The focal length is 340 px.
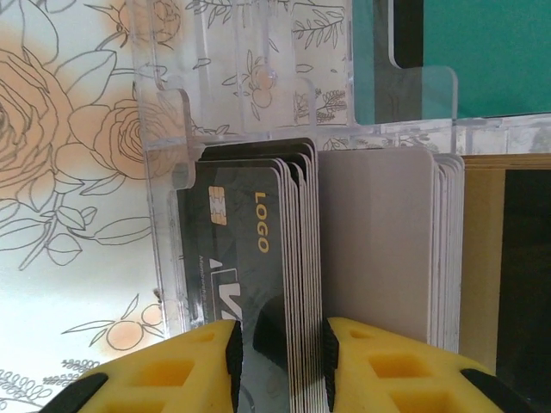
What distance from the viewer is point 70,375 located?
0.107 m

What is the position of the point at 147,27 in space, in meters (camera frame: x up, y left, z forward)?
(0.059, 0.043, 0.109)

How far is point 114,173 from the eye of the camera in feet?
0.355

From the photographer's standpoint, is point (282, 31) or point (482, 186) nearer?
point (482, 186)

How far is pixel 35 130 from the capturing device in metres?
0.096

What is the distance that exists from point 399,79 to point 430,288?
5.1cm

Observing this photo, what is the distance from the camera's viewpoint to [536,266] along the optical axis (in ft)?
0.243

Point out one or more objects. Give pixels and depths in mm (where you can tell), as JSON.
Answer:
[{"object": "dark card marked LOGO", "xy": [233, 242], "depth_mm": 86}, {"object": "clear tray", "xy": [164, 216]}]

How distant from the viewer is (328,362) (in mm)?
81

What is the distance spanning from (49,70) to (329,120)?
0.106 metres

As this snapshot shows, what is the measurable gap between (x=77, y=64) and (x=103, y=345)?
90 millimetres

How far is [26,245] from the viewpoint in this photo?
0.320ft

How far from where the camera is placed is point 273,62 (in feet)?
0.442

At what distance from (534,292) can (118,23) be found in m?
0.136

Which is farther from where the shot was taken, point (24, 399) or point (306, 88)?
point (306, 88)

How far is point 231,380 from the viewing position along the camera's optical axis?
0.078 meters

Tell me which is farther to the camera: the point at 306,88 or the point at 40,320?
the point at 306,88

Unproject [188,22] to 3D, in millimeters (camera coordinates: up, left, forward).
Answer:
(64, 31, 116)
